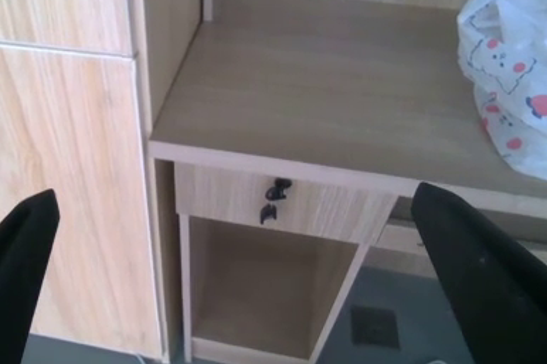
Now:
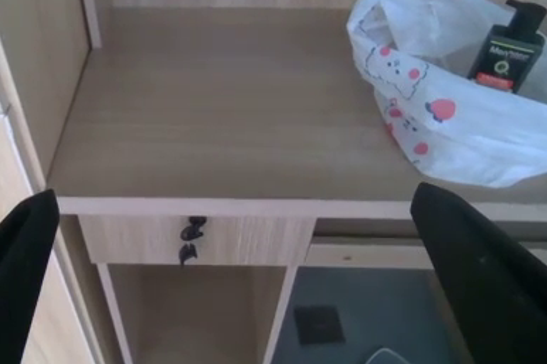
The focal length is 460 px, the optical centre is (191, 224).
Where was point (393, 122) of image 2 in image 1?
[488, 117]
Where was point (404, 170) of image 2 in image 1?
[493, 162]
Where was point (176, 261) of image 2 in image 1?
[256, 221]
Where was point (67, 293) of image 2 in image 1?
[149, 241]
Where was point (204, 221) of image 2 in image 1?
[289, 185]
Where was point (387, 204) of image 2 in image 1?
[471, 191]
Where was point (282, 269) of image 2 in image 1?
[353, 248]
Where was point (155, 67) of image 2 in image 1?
[260, 43]
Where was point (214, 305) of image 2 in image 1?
[275, 287]
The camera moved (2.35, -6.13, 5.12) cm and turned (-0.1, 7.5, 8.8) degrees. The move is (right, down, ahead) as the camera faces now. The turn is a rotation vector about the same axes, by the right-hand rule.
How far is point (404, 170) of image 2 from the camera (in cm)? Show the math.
Match in image 1: (493, 162)
Lens distortion: small
Corrected for the turn = (493, 162) rotated by (0.1, -7.5, -8.8) degrees = (402, 128)
Shift in y = 128 - 170 = -42 px
Pixels from centre = 128 - 224 = -96 px
Depth = (focal length * move down - pixels from centre * move ahead) / shift = (460 * (-6.13) - (-96) * 5.12) / (-42) = (-2819.8 - (-491.52)) / (-42) = -2328.28 / (-42) = 55.4 cm
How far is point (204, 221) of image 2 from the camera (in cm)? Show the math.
Match in image 1: (289, 185)
Lens distortion: small
Corrected for the turn = (289, 185) rotated by (0.1, -7.5, -8.8) degrees = (221, 175)
Shift in y = 175 - 221 = -46 px
Pixels from centre = 175 - 224 = -49 px
Depth = (focal length * move down - pixels from centre * move ahead) / shift = (460 * (-6.13) - (-49) * 5.12) / (-46) = (-2819.8 - (-250.88)) / (-46) = -2568.92 / (-46) = 55.8 cm
